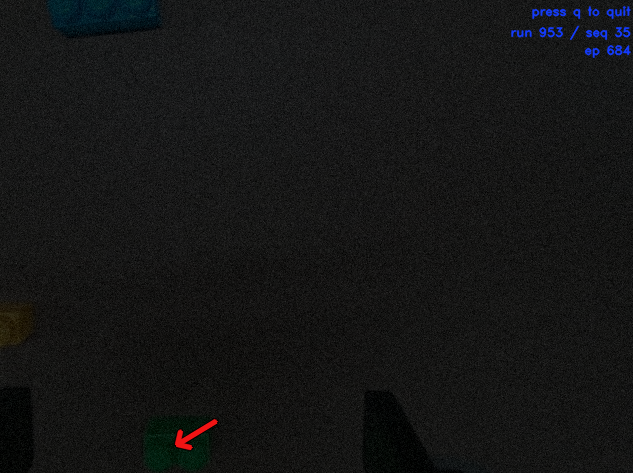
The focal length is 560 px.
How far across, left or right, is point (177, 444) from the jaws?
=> Left 0.046m
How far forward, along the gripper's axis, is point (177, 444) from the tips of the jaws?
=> 0.348m
